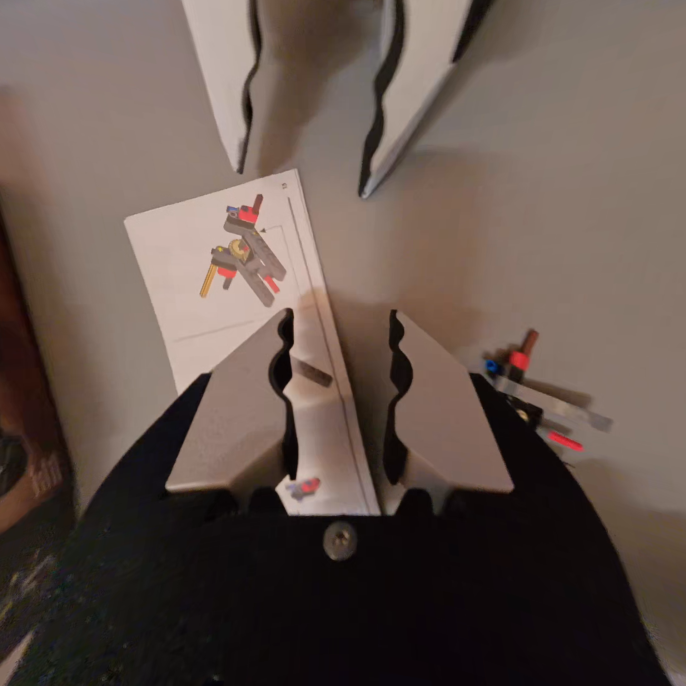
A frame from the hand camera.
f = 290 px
From the surface at (x=491, y=342) to the surface at (x=377, y=404) it is 79 mm.
From the surface at (x=654, y=263) to the surface at (x=601, y=452) it is 117 mm.
From the surface at (x=384, y=610) to the surface at (x=318, y=470) it is 151 mm.
From where the picture was taken, the surface at (x=318, y=470) is about 186 mm away.
Ranking the surface at (x=384, y=610) and the surface at (x=65, y=430) by depth, the farther comes out as the surface at (x=65, y=430).
The surface at (x=654, y=263) appears at a camera distance of 165 mm.
